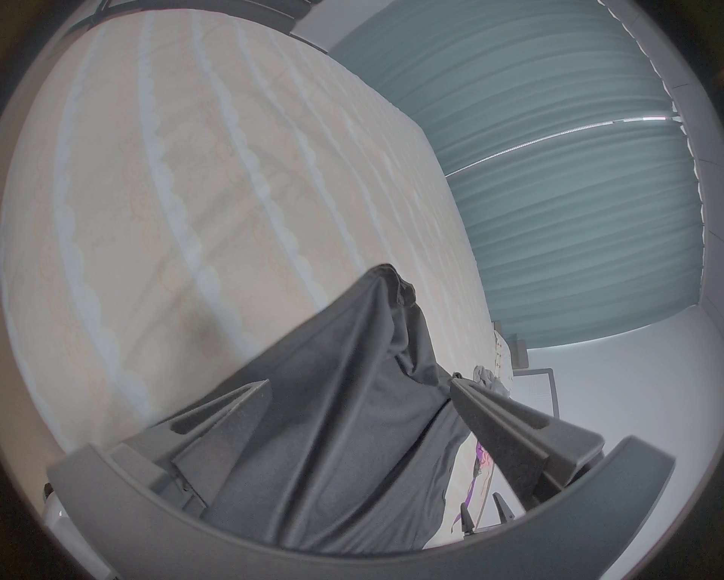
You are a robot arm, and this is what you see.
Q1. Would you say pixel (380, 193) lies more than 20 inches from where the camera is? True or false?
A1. False

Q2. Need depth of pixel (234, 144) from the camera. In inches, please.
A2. 5.1

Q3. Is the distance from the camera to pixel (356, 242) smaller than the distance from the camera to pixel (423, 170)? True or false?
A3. True

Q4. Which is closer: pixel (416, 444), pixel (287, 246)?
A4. pixel (287, 246)

